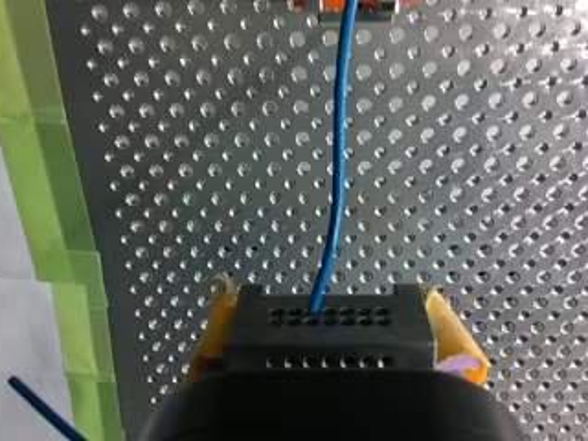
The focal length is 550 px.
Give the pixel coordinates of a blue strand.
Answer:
[33,401]

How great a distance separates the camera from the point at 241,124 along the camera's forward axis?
360 mm

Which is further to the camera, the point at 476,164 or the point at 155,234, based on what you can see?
the point at 155,234

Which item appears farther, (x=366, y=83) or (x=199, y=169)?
(x=199, y=169)

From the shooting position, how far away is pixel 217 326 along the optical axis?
4.85 inches

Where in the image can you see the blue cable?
(337, 166)

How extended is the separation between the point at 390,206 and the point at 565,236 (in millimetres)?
118

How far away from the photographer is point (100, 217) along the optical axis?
396 mm

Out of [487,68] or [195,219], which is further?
[195,219]

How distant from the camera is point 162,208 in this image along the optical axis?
0.387m

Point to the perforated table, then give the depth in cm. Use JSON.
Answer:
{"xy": [524, 184], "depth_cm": 35.1}

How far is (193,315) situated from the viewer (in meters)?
0.417

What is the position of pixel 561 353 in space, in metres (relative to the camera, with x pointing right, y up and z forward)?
(0.194, -0.097, 0.391)

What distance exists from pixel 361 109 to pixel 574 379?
0.253 metres

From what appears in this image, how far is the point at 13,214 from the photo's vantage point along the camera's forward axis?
1.323 ft

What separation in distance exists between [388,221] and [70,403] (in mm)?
304

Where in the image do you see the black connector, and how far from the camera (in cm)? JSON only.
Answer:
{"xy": [333, 348], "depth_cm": 10.5}

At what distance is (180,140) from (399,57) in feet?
0.492

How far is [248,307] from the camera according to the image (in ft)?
0.388

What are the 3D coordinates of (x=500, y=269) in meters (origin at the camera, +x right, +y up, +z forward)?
(0.142, -0.033, 0.373)

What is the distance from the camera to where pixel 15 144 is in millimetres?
384
